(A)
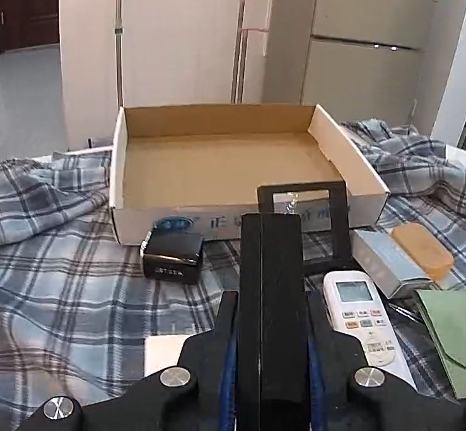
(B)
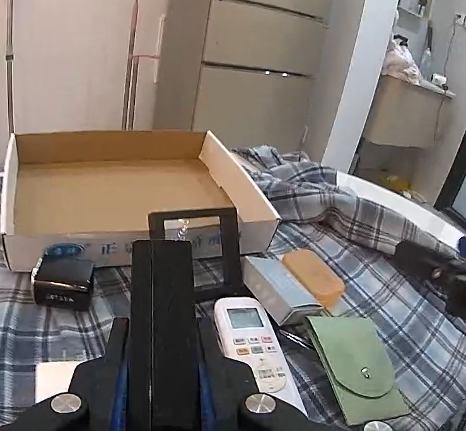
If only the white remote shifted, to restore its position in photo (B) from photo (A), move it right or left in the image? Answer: left
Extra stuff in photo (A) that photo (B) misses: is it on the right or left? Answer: left
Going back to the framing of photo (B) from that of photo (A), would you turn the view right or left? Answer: right
